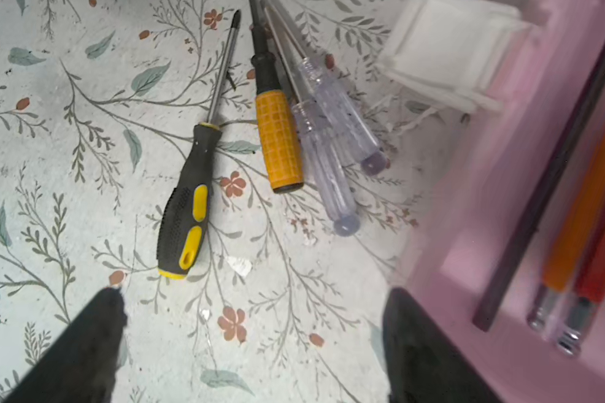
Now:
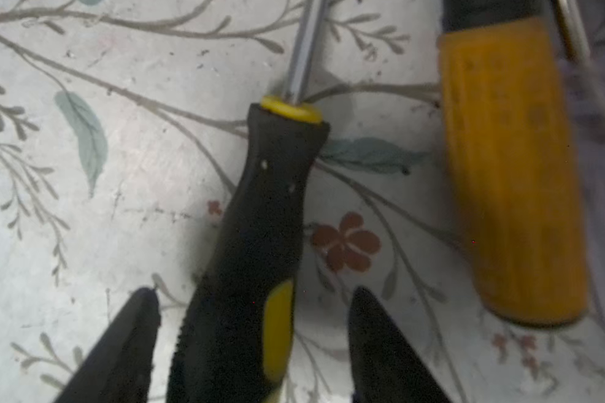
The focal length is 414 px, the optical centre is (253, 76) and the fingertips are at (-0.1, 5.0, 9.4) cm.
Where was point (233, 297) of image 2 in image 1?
[183, 189]
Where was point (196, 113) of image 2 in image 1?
[176, 135]
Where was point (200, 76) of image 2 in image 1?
[178, 121]
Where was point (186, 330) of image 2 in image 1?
[166, 207]
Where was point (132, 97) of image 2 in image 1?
[153, 130]
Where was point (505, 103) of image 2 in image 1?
[269, 114]
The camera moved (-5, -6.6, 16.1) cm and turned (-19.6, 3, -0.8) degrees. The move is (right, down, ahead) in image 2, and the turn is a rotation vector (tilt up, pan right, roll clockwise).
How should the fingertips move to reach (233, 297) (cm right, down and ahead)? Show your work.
Match in image 1: (183, 189)
Lens distortion: small
With the camera's turn undone = (183, 189) rotated by (19.6, -3, 0.8) degrees = (162, 44)
Disparity in y = 44 - 297 = -253 px
Pixels from centre = 44 - 76 = -32 px
Depth = (focal length · move down - pixels from centre · move ahead) / disparity = (414 · (-6.6) - (-32) · 16.1) / (-253) = (-2732.4 - (-515.2)) / (-253) = -2217.2 / (-253) = 8.8 cm
Right of the camera ≈ -0.4 cm
Down from the camera ≈ 4.4 cm
From the fingertips = (right, down, depth) - fingertips = (-0.4, 4.4, 8.8) - (-0.1, 5.0, 9.4) = (-0.3, -0.6, -0.6) cm
Would closing now pinch that exact spot? yes
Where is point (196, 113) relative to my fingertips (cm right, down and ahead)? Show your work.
Match in image 1: (176, 135)
Lens distortion: small
With the camera's turn undone = (176, 135) rotated by (19.6, -3, 0.8) degrees = (152, -10)
Disparity in y = -10 - 113 = -123 px
Pixels from centre = -10 - 76 = -86 px
Depth = (focal length · move down - pixels from centre · move ahead) / disparity = (414 · (-6.6) - (-86) · 16.1) / (-123) = (-2732.4 - (-1384.6)) / (-123) = -1347.8 / (-123) = 11.0 cm
Right of the camera = (x - centre x) · depth / focal length = (196 - 253) · 11.0 / 414 = -1.5 cm
Down from the camera = (y - centre y) · depth / focal length = (113 - 76) · 11.0 / 414 = 1.0 cm
From the fingertips = (right, down, depth) - fingertips = (-1.5, 1.0, 11.0) - (-0.1, 5.0, 9.4) = (-1.4, -4.0, 1.6) cm
Would closing now pinch that exact spot? no
